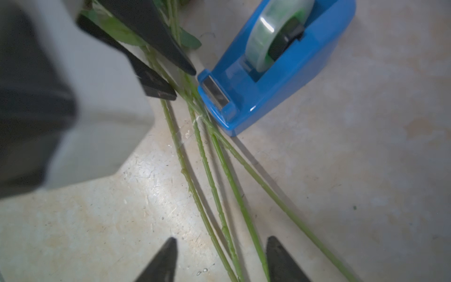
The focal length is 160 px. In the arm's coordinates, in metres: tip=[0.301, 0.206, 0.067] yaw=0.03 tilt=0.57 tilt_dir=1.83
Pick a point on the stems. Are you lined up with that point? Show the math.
Stems: pixel (211, 186)
Going straight down, the gripper lands at: (232, 209)
Gap right in the picture ≈ -0.019 m
Gap up in the picture ≈ 0.020 m
Picture right, in the arm's axes = (cos(yaw), sin(yaw)) = (cos(0.03), sin(0.03)) = (1.000, 0.030)
Picture up, in the arm's axes = (-sin(yaw), cos(yaw)) = (-0.030, 1.000)
Move = gap right × picture right + gap up × picture up = -0.019 × (1.000, 0.030) + 0.020 × (-0.030, 1.000) = (-0.020, 0.019) m
Target = tip + move = (0.301, 0.206) + (-0.020, 0.019) = (0.281, 0.225) m
Length of the move = √((-0.020)² + 0.019²) = 0.028 m
Lined up (within 0.02 m)? 0.028 ≥ 0.02, so no
